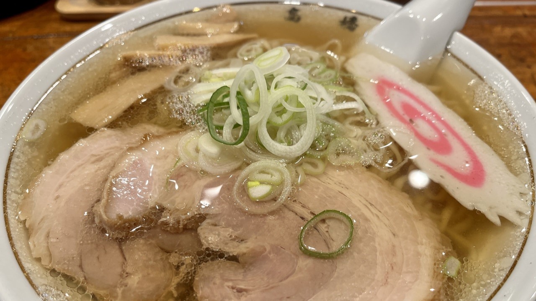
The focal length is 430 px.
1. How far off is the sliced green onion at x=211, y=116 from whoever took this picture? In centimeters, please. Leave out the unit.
17.4
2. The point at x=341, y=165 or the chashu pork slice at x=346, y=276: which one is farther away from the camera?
point at x=341, y=165
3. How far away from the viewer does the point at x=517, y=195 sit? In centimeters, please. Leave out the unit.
16.1
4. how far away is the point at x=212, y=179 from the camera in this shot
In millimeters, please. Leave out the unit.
170
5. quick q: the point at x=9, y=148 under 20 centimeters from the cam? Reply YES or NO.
YES
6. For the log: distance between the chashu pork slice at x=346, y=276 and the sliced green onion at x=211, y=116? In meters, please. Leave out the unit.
0.081
